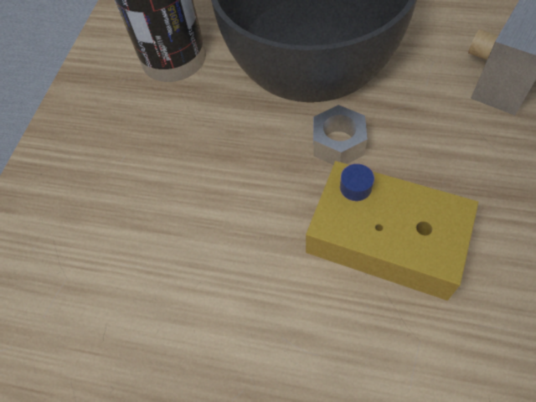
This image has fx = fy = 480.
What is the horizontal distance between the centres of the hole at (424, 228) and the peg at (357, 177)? ~5.0 centimetres
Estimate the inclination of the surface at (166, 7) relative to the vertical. ~0 degrees
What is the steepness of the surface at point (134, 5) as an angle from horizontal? ~90 degrees
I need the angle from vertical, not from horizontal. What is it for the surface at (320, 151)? ~0 degrees
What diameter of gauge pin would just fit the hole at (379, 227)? ~0.5 centimetres
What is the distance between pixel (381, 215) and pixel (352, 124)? ~8.8 centimetres
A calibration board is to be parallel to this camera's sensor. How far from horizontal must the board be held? ~30 degrees
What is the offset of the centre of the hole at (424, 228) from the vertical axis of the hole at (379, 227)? ~2.8 centimetres
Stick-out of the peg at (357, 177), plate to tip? ~1.2 centimetres
